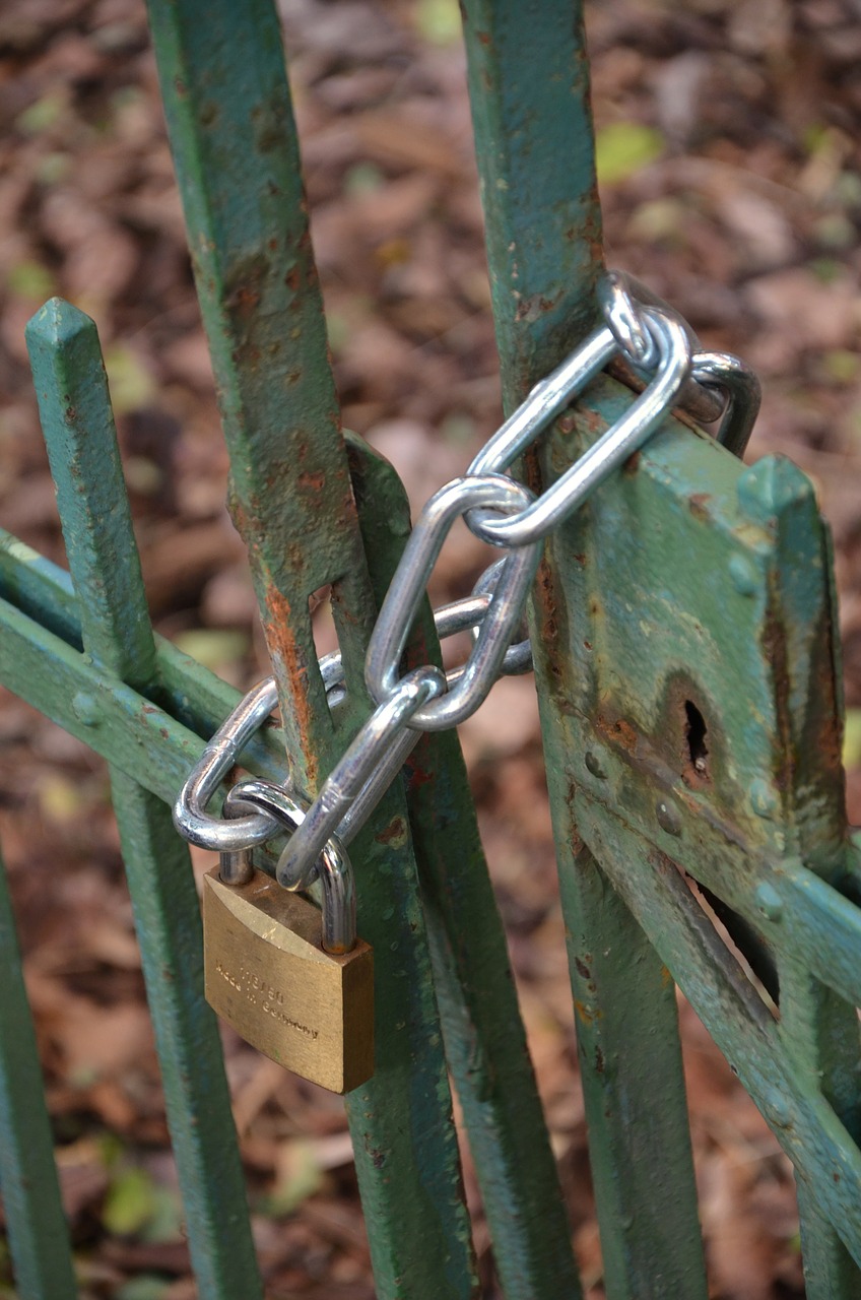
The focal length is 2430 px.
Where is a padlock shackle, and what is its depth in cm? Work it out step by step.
Pixel: (325, 862)
Opposite edges: (253, 778), (355, 940)
Apparent size = √((355 - 253)² + (940 - 778)²) = 191 px
Real size ≈ 4.2 cm
Depth = focal length · real size / apparent size = 2430 · 4.2 / 191 = 53.4 cm
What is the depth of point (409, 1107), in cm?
59.8
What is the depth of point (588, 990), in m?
0.58
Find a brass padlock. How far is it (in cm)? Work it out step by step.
Pixel: (289, 956)
Opposite edges: (237, 787), (333, 1091)
Apparent size = √((333 - 237)² + (1091 - 787)²) = 319 px
Real size ≈ 7.3 cm
Depth = focal length · real size / apparent size = 2430 · 7.3 / 319 = 55.6 cm
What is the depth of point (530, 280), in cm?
48.6
